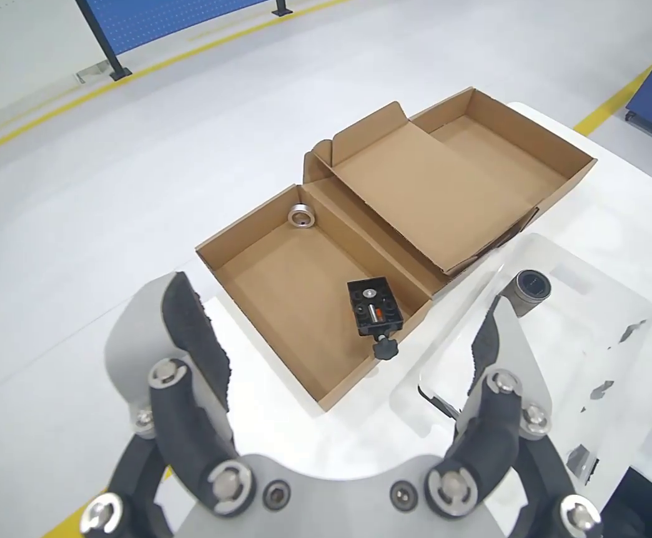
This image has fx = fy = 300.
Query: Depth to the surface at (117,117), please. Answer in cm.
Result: 182
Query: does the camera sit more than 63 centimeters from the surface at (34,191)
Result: Yes.
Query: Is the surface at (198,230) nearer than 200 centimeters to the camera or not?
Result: Yes.
